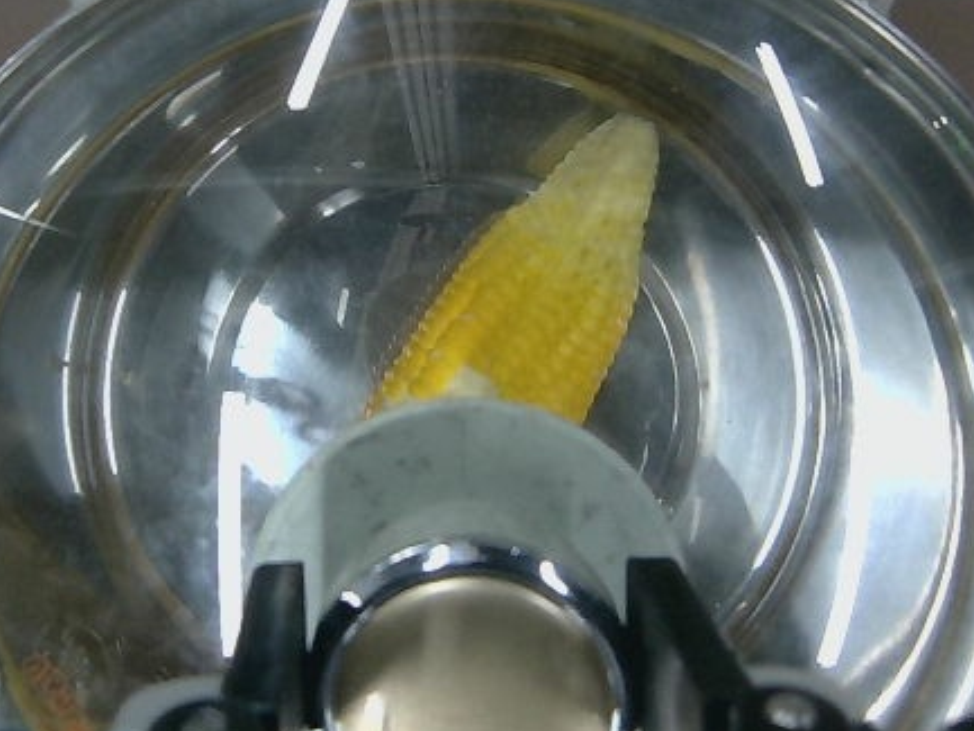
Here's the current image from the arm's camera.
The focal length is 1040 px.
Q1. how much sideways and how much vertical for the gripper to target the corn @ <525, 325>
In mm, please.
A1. 19 millimetres to the right; 33 millimetres up.

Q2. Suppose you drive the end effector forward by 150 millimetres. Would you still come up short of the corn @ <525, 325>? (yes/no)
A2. No.

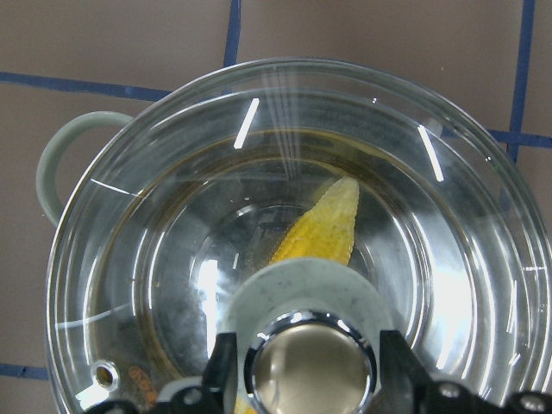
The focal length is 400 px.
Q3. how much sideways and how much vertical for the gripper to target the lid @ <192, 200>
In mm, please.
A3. 63 millimetres to the left; 55 millimetres up.

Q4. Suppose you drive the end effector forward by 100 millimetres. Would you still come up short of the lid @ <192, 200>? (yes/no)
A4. No.

